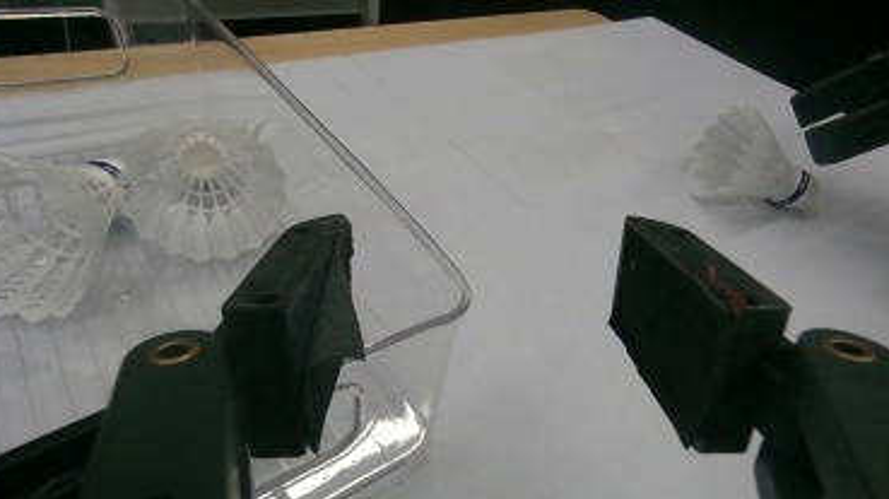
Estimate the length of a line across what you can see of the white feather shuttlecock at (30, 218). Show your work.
Real size ≈ 6.2 cm
Endpoints: (21, 316), (36, 159)
Size in pixels = √((36 − 21)² + (316 − 159)²) = 158 px
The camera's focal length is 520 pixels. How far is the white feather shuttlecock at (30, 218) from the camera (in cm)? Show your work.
Distance from the camera = focal length × real size ÷ size in pixels = 520 × 6.2 ÷ 158 = 20.4 cm
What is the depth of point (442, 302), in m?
0.152
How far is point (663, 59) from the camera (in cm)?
53.2
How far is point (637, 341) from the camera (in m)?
0.101
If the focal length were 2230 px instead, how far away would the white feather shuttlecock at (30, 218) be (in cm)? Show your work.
Distance from the camera = focal length × real size ÷ size in pixels = 2230 × 6.2 ÷ 158 = 87.5 cm
